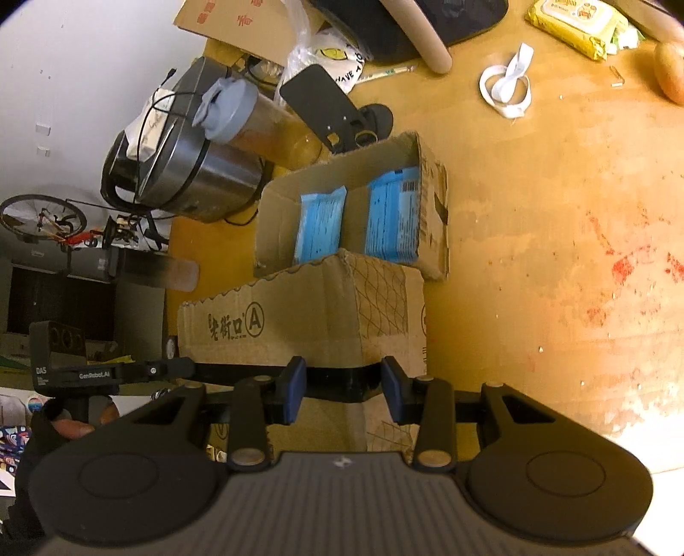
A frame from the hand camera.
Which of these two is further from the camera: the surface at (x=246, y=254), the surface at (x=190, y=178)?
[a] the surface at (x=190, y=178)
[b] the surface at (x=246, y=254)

b

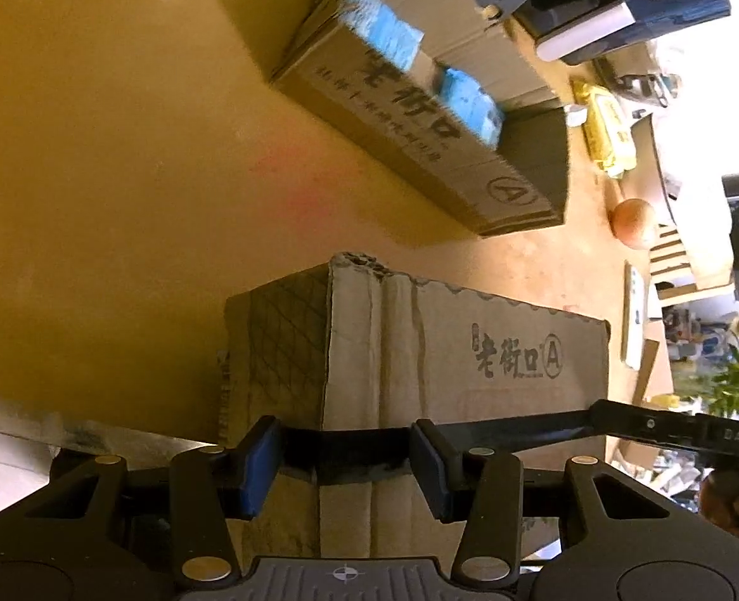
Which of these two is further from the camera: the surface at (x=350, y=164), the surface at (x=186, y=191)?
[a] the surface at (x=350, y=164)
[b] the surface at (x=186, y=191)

a

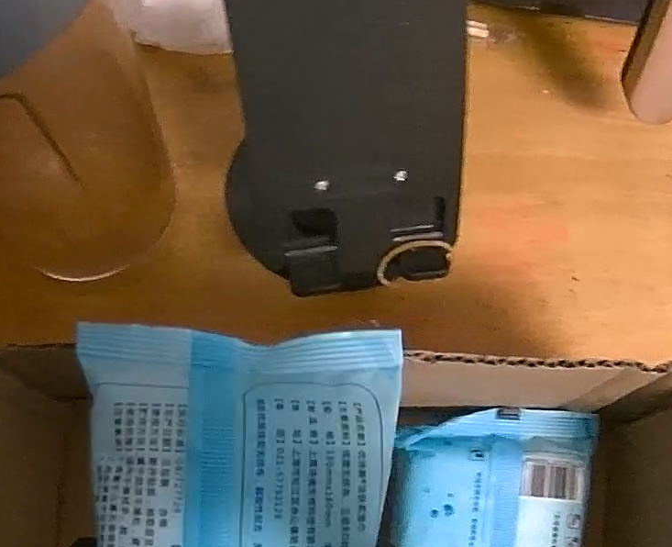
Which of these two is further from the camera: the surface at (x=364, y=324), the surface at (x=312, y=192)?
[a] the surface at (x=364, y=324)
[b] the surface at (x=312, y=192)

a

